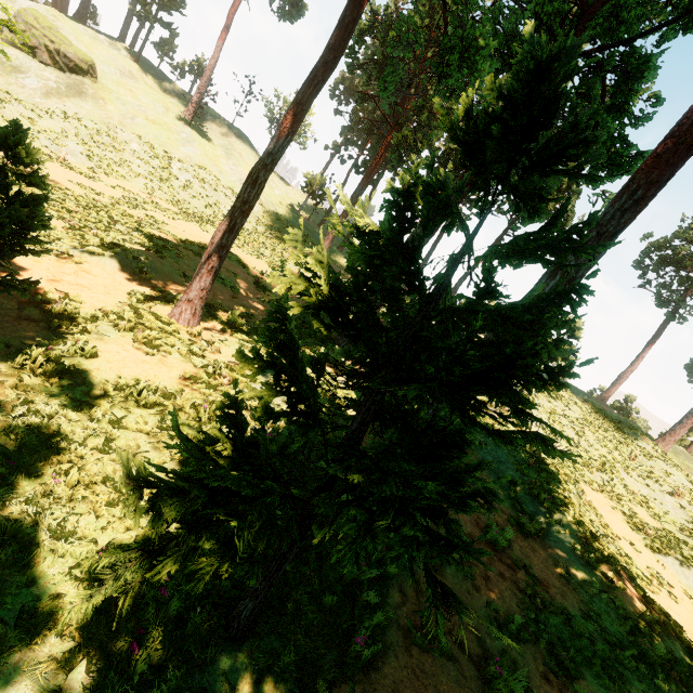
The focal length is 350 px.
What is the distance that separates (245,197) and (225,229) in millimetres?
1031

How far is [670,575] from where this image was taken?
1385cm

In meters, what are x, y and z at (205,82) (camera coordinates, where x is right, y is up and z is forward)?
(-15.32, 28.58, 37.56)

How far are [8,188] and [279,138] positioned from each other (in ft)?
19.4

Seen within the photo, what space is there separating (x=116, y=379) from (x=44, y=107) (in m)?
33.3

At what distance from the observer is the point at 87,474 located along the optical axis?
5031 millimetres

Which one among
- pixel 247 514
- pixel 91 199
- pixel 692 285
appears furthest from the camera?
pixel 692 285

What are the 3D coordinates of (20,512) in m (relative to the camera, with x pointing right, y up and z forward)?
(-4.04, -2.06, 4.29)

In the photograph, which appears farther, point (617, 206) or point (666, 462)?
point (666, 462)

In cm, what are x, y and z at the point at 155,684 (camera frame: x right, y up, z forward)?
(-190, -337, 345)

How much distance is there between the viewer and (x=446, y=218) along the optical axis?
3049 millimetres

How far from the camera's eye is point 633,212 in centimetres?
665

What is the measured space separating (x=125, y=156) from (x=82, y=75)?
1013cm

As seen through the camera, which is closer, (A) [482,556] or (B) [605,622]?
(A) [482,556]

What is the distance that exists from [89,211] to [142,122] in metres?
23.7

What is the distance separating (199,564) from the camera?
230cm

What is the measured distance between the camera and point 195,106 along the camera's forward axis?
1631 inches

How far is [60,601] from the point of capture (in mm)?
3701

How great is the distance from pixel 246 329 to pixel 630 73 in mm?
15711

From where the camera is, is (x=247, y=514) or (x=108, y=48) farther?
(x=108, y=48)

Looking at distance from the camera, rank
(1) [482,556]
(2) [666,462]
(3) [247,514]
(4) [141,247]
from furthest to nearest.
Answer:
1. (2) [666,462]
2. (4) [141,247]
3. (3) [247,514]
4. (1) [482,556]

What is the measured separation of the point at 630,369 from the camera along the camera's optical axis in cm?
3772

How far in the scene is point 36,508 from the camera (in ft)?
14.3
